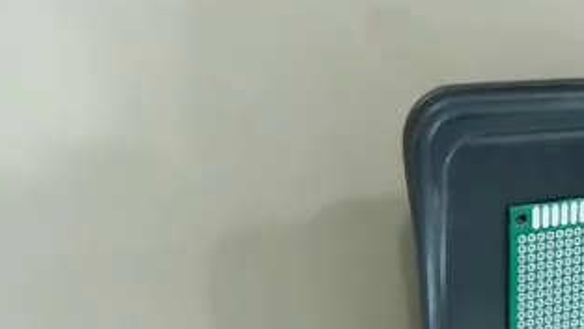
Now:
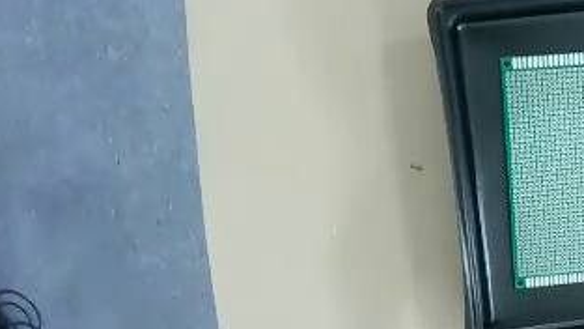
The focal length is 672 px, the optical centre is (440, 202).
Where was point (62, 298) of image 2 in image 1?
out of view
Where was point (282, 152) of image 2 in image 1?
out of view
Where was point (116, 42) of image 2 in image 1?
out of view
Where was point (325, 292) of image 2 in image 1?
out of view
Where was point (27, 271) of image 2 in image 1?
out of view
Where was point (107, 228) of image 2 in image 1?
out of view
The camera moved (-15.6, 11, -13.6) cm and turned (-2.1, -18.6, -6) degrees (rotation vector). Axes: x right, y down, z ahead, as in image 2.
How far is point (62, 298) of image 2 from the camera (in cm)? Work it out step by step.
In image 1: out of view, so can't triangulate
Depth ≈ 130.1 cm
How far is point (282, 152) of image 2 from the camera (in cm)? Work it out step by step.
In image 1: out of view, so can't triangulate
Depth ≈ 32.8 cm
